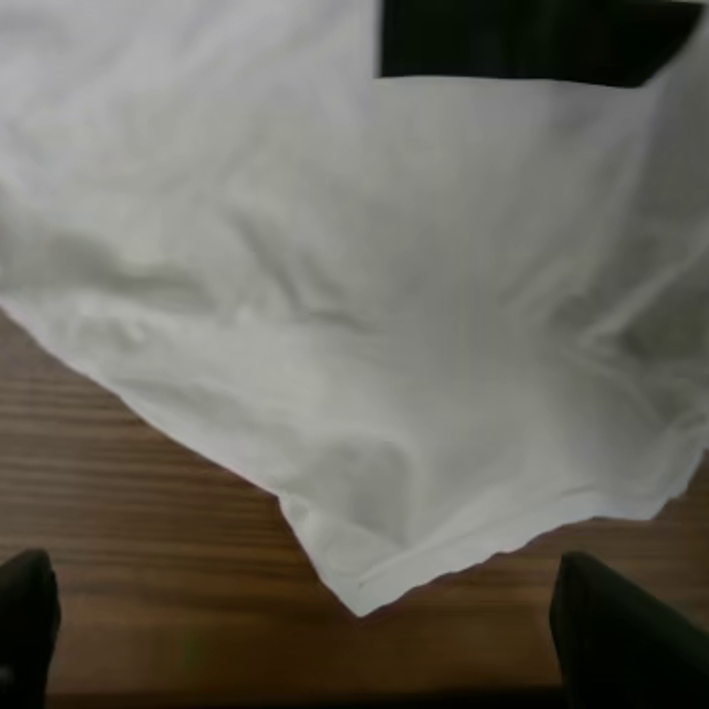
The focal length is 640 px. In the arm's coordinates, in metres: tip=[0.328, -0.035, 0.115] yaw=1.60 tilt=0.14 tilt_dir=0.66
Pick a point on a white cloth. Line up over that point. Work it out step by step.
White cloth: at (442, 292)
Going straight down, the gripper lands at: (274, 245)
Offset right in the image ≈ 0.056 m
Offset up in the image ≈ -0.019 m
Image right, in the arm's axes = (cos(yaw), sin(yaw)) = (cos(1.60), sin(1.60)) = (-0.029, 1.000)
Image up, in the arm's axes = (-sin(yaw), cos(yaw)) = (-1.000, -0.029)
Move = offset right × image right + offset up × image up = 0.056 × (-0.029, 1.000) + (-0.019) × (-1.000, -0.029) = (0.017, 0.057) m
Goal = tip + move = (0.328, -0.035) + (0.017, 0.057) = (0.345, 0.022) m
Distance to move = √(0.017² + 0.057²) = 0.059 m
Lined up before the move (within 0.02 m)? 0.059 ≥ 0.02, so no
